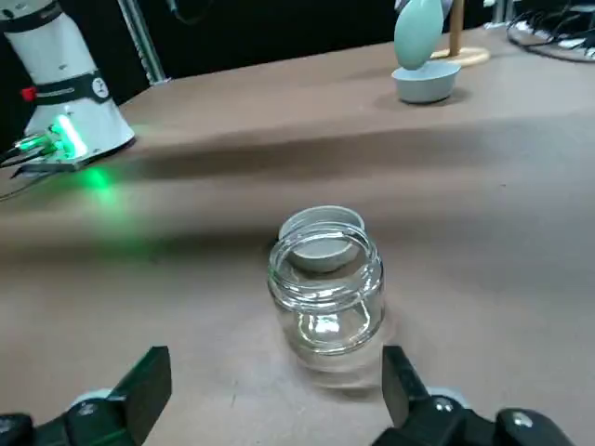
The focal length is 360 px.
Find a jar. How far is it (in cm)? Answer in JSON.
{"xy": [331, 311], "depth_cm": 23.6}
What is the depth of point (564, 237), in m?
0.316
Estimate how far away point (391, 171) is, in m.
0.469
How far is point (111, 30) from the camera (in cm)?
112.5
